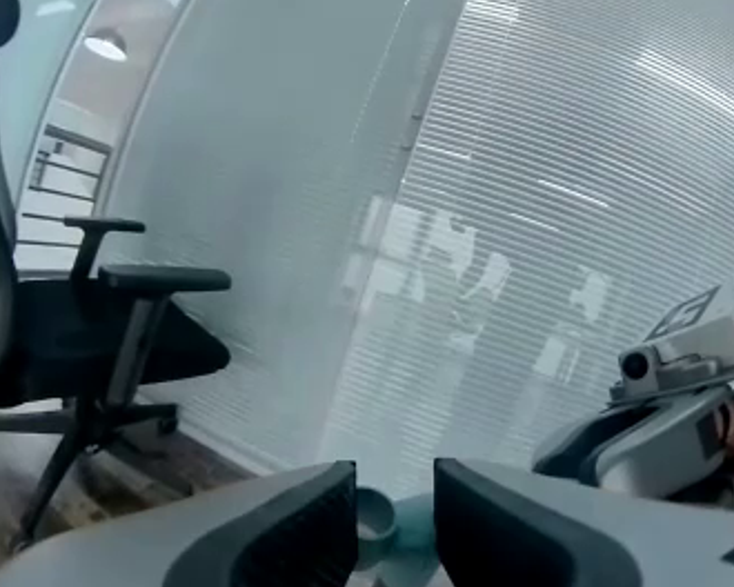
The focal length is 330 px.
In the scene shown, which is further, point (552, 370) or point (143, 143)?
point (143, 143)

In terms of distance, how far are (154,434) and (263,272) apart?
672 mm

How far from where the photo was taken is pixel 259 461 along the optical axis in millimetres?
1002

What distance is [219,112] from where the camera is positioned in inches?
40.48

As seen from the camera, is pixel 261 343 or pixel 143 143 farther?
pixel 143 143

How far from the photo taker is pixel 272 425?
99.9 cm

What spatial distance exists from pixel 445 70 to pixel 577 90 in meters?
0.390

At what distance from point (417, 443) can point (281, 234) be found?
72.9 centimetres

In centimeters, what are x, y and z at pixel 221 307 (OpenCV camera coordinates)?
(-46.7, 4.5, 103.4)

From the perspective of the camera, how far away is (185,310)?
1.068 meters

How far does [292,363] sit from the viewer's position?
97.9 cm

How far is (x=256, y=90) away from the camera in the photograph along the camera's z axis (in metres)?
0.995

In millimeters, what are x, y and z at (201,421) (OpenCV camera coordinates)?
(-577, 439, 1060)

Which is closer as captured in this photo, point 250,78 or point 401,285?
point 401,285

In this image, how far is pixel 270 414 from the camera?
1.000 m

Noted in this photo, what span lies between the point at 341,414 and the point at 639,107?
4.193ft

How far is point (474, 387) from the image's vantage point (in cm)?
86.1

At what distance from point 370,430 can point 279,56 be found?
1.228 metres

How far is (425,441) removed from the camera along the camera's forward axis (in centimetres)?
89.1

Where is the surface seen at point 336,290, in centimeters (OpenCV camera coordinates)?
(-8.5, -1.0, 94.4)

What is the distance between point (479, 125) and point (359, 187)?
38.1cm
